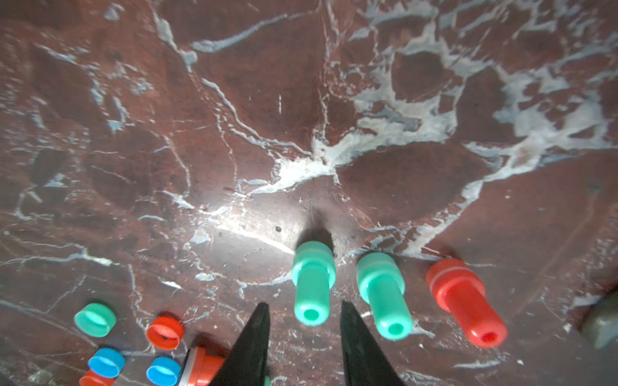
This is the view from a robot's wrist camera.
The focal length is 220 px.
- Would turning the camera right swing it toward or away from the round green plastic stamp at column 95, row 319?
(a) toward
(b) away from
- (b)
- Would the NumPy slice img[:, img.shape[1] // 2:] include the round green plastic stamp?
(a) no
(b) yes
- (a)
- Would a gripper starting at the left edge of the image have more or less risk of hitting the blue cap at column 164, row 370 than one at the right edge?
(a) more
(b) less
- (a)
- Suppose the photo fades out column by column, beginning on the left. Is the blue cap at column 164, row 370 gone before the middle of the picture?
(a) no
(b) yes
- (b)
